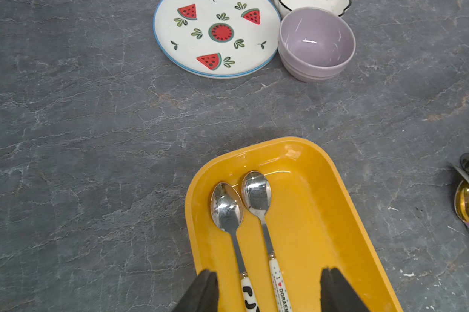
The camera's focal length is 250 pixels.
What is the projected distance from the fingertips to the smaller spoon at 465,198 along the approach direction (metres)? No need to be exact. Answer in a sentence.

The smaller spoon at 465,198 lies ahead of the gripper tips, along the gripper axis, by 0.21 m.

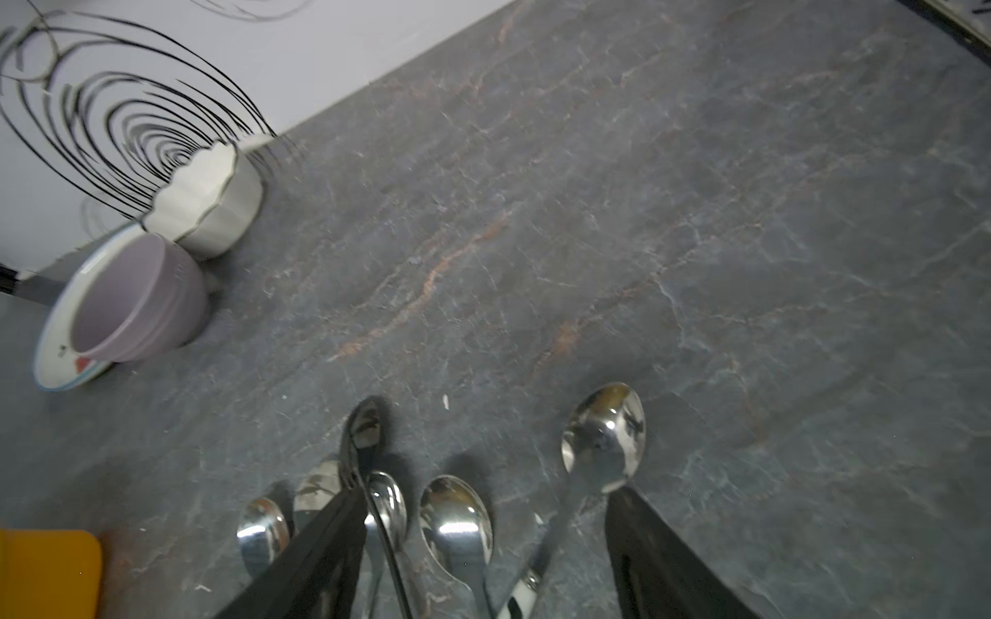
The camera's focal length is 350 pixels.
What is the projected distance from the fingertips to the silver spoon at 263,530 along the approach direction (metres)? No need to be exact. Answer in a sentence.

The silver spoon at 263,530 lies ahead of the gripper tips, along the gripper axis, by 0.08 m.

